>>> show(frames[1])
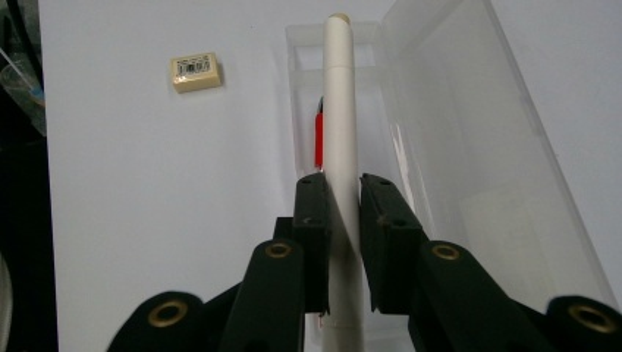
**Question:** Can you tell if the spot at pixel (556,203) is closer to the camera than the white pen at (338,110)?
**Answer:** Nope.

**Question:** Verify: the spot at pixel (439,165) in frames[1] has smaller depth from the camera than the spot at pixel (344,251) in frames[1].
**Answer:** Nope.

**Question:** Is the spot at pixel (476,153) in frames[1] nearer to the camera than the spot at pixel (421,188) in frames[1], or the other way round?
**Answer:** spot at pixel (476,153) in frames[1]

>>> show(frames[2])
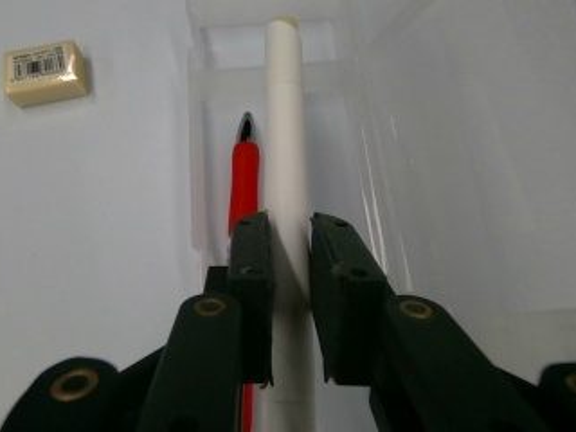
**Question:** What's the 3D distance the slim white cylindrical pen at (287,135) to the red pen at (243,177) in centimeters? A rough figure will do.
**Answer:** 6

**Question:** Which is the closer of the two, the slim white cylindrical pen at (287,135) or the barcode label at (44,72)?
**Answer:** slim white cylindrical pen

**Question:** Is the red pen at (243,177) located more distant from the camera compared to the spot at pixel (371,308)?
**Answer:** Yep.

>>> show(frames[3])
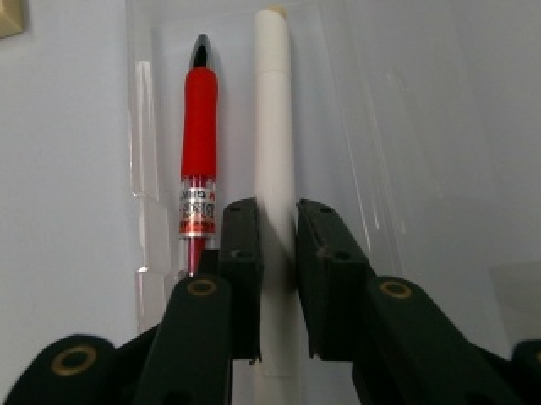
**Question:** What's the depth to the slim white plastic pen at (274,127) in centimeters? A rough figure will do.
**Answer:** 10

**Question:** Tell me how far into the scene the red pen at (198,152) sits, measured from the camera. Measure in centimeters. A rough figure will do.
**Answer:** 12

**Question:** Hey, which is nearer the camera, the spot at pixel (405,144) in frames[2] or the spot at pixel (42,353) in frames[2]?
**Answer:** spot at pixel (42,353) in frames[2]

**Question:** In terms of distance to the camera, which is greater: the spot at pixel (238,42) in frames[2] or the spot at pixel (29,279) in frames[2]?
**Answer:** spot at pixel (238,42) in frames[2]

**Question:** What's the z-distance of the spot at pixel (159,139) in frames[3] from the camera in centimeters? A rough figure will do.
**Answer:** 13

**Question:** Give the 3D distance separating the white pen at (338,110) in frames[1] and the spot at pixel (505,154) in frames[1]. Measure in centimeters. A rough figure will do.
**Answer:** 10

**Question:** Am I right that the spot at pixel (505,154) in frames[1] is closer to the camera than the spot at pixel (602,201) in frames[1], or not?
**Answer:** Yep.

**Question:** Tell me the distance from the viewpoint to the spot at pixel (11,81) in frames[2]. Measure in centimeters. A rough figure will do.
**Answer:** 16

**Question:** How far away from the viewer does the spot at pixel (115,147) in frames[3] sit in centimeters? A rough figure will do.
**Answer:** 13

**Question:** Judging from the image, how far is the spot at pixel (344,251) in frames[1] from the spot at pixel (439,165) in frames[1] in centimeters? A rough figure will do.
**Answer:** 13

